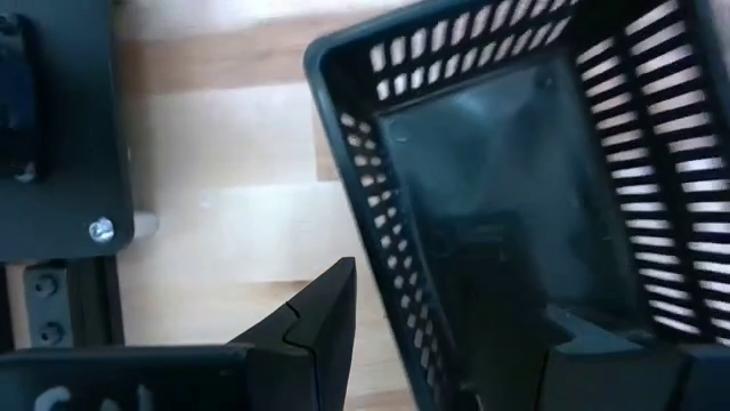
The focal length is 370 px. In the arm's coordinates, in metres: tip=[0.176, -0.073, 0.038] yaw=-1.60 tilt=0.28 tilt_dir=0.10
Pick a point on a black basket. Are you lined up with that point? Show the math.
Black basket: at (522, 113)
Where the gripper would land: (400, 263)
Gap right in the picture ≈ 0.053 m
Gap up in the picture ≈ 0.056 m
Picture right, in the arm's axes = (cos(yaw), sin(yaw)) = (cos(-1.60), sin(-1.60)) = (-0.029, -1.000)
Picture up, in the arm's axes = (-sin(yaw), cos(yaw)) = (1.000, -0.029)
Move = gap right × picture right + gap up × picture up = 0.053 × (-0.029, -1.000) + 0.056 × (1.000, -0.029) = (0.054, -0.055) m
New position = tip + move = (0.176, -0.073) + (0.054, -0.055) = (0.230, -0.128) m
Distance to move = √(0.054² + (-0.055)²) = 0.077 m
Lined up (within 0.02 m)? 0.077 ≥ 0.02, so no
